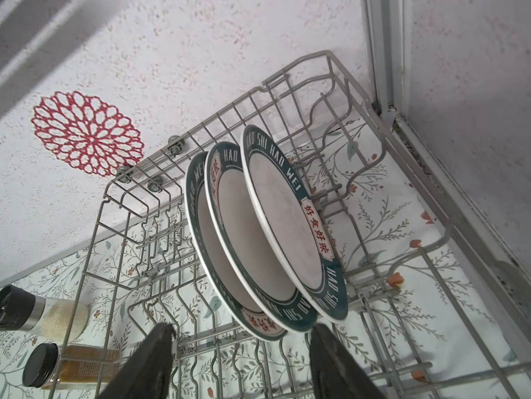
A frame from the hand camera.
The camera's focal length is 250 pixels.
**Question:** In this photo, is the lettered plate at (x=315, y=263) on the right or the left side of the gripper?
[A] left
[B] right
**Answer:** [B] right

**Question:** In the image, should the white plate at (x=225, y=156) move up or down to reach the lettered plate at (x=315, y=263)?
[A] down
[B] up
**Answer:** [A] down

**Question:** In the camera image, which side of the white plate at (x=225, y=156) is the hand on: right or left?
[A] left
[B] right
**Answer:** [B] right

